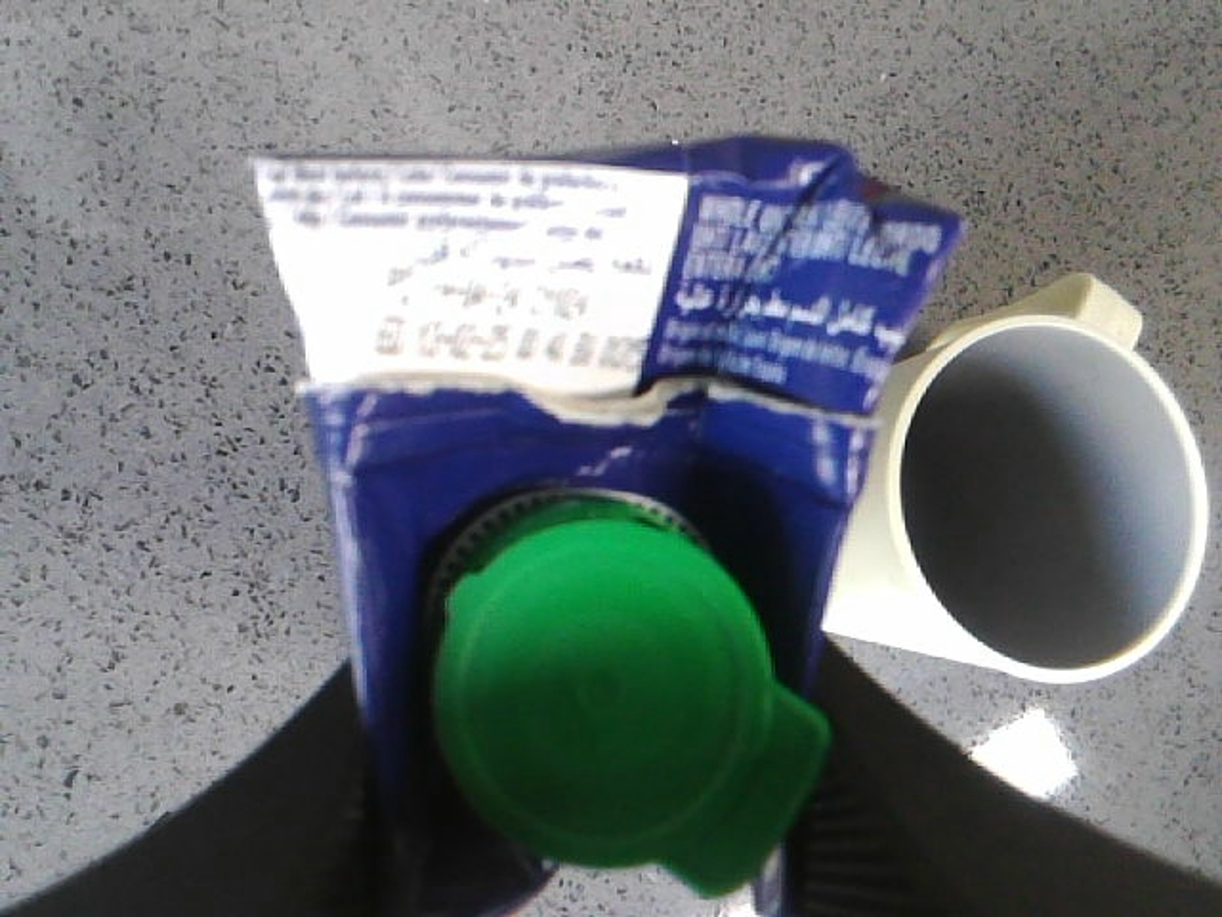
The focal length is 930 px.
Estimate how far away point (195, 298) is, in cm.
27.8
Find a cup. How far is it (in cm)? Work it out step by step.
Location: (1024, 539)
Edge pixels: (995, 666), (1084, 273)
Span in pixels = sqrt((1084 - 995)^2 + (666 - 273)^2) = 403 px
Physical span ≈ 10.4 cm
Distance = focal length * physical span / span in pixels = 930 * 10.4 / 403 = 24.0 cm
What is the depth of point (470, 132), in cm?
30.7
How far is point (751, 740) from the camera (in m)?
0.08
